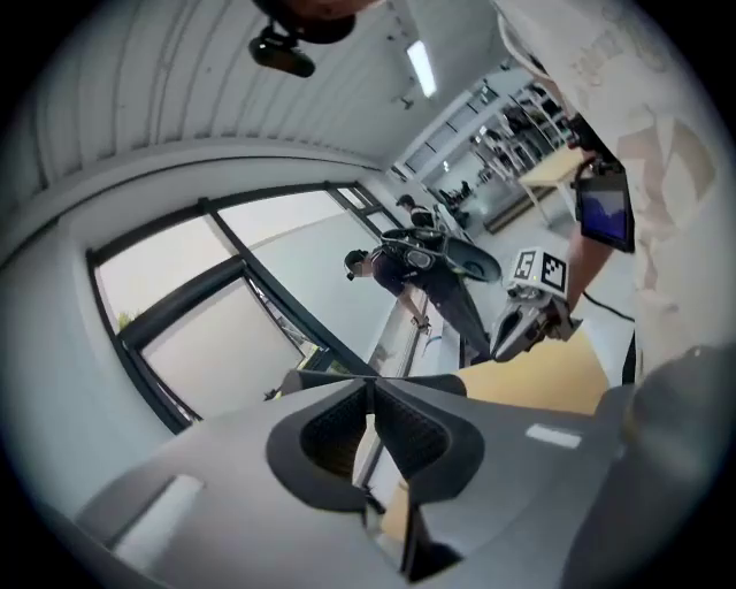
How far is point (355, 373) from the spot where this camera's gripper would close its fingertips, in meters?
1.15

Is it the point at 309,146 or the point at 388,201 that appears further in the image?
the point at 388,201

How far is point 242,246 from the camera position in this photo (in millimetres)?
1005

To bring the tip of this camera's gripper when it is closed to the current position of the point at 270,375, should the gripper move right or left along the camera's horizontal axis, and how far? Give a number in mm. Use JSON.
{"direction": "left", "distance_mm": 663}

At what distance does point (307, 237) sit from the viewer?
1.58m

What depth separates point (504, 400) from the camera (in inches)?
15.07

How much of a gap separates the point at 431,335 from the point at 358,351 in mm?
752

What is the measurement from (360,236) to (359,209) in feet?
1.83

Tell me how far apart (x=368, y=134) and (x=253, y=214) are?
8.121 feet

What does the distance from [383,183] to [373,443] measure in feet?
12.47

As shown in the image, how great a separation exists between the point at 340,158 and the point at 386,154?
1946 millimetres

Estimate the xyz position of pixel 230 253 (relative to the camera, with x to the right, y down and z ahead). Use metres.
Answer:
(-0.978, -0.280, 1.031)

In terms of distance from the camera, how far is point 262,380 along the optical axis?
96.7 cm

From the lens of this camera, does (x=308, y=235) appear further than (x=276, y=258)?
Yes

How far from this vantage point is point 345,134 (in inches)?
78.96

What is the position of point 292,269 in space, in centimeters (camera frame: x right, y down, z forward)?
(-59.8, -18.5, 131.2)

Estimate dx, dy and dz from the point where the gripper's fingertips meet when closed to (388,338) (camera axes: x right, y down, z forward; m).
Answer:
(0.188, 0.386, 1.500)

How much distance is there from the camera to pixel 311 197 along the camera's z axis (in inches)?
78.17

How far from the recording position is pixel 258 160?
3.802 ft

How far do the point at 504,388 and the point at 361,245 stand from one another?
194.3 cm

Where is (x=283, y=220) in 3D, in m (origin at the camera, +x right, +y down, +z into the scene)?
(-0.817, -0.706, 1.513)

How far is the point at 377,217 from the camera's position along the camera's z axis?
8.978 feet

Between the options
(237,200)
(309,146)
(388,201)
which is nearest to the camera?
(237,200)

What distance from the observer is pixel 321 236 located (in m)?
1.72

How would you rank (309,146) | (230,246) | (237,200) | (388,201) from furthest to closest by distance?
(388,201)
(309,146)
(237,200)
(230,246)

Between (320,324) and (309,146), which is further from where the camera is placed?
(309,146)

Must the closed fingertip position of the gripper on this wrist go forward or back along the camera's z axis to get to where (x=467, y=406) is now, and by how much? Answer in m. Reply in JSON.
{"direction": "back", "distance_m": 0.050}
